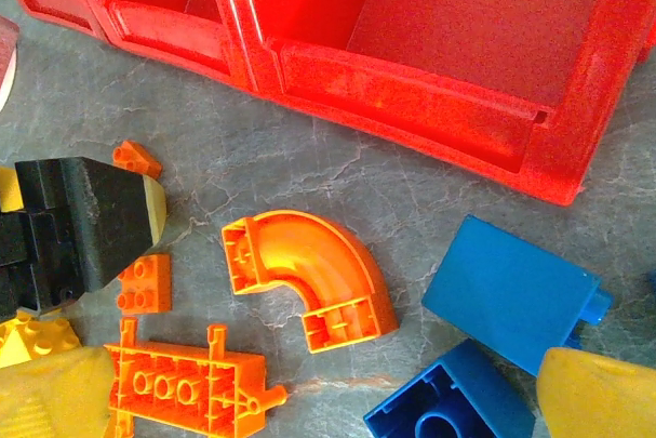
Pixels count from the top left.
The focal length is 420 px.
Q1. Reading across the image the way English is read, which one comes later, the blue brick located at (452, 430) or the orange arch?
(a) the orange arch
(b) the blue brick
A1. b

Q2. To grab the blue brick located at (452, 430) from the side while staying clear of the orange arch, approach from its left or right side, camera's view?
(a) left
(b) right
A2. b

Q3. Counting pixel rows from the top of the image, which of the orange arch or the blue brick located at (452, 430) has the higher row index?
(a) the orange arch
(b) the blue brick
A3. b

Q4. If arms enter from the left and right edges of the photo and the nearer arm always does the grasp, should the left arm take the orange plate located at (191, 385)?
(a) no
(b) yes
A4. b

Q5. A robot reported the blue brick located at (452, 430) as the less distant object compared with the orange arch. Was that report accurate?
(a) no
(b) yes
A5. b

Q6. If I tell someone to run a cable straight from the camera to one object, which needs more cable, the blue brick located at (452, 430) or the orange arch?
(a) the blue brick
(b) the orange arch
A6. b

